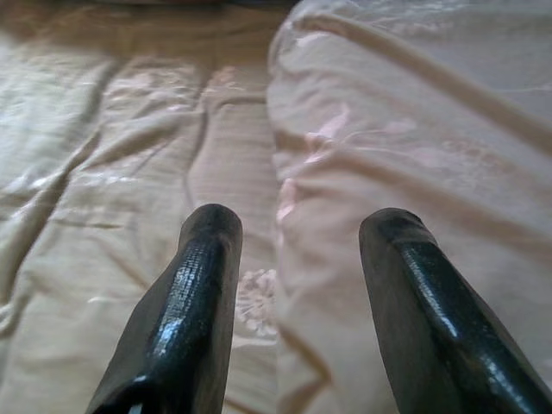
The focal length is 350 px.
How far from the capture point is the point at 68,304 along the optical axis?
31.1cm

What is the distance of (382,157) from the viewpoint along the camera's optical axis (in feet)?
0.85

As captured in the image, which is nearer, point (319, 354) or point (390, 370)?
point (390, 370)

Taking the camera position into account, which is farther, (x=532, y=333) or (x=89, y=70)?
(x=89, y=70)

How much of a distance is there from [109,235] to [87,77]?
0.28 meters

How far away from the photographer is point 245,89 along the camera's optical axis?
0.48m

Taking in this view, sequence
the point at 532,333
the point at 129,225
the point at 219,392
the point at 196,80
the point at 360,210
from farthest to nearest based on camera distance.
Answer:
1. the point at 196,80
2. the point at 129,225
3. the point at 360,210
4. the point at 532,333
5. the point at 219,392

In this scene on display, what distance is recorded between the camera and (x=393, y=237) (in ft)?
0.27

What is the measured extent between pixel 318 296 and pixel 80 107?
43.0cm

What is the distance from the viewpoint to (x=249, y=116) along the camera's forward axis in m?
0.45

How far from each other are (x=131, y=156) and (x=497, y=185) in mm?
373

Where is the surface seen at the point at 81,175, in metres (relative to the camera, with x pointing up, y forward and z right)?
(0.039, 0.390, -0.227)

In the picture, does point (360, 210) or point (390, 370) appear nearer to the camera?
point (390, 370)

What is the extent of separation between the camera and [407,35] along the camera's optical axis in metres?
0.35

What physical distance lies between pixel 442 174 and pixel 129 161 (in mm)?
336

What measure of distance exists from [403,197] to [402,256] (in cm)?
17.2

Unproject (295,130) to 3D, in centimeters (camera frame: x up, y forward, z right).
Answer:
(6.5, 28.5, 1.2)

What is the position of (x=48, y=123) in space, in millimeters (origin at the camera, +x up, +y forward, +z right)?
(111, 437, -298)

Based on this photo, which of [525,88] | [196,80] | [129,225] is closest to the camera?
[525,88]

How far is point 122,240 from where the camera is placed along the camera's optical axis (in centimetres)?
34.7

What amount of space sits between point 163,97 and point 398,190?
0.37 meters

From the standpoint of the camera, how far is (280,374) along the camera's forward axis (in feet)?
0.60

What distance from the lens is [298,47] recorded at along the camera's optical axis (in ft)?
1.24
